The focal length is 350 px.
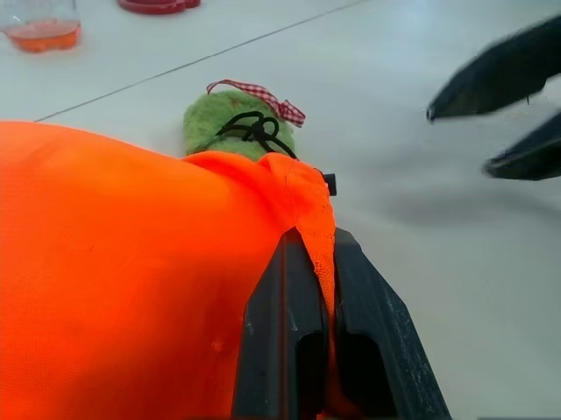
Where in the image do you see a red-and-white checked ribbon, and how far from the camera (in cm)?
(263, 97), 20.1 cm

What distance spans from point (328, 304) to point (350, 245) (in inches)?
0.60

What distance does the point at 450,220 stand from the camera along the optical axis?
16.4cm

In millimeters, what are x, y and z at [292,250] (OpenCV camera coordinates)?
(3, 9, 78)

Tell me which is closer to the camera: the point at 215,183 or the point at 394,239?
the point at 215,183

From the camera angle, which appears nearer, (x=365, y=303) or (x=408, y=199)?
(x=365, y=303)

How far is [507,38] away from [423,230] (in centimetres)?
8.3

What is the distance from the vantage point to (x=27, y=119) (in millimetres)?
215

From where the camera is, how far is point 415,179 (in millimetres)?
185

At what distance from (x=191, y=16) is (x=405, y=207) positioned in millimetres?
335

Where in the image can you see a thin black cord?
(252,130)

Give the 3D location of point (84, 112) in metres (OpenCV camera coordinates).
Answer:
(-0.128, -0.065, 0.224)

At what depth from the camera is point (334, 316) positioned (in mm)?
66

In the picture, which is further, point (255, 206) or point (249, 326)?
point (255, 206)

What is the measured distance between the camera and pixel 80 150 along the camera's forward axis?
13.1 cm

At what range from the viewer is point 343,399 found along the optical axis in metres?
0.065

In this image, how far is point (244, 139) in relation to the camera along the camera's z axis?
0.183 metres

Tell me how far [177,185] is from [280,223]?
42mm

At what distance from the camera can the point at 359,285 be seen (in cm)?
6.7
